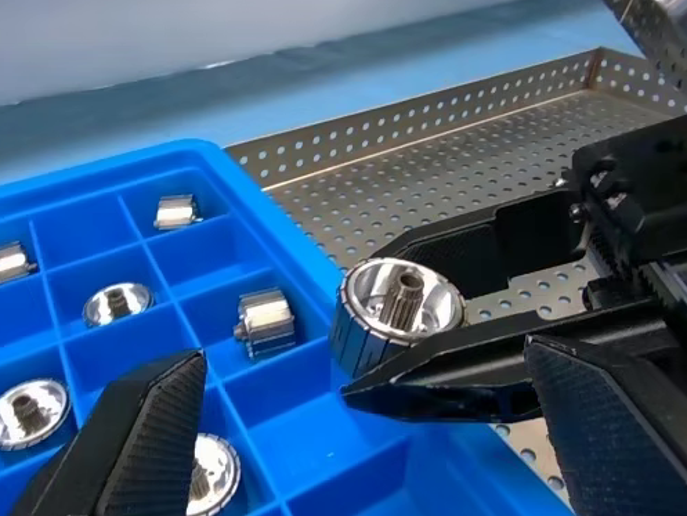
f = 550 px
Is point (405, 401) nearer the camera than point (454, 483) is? yes
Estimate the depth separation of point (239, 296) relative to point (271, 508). 9.2cm
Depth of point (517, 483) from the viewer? 15.7cm
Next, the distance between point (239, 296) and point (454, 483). 13.1cm
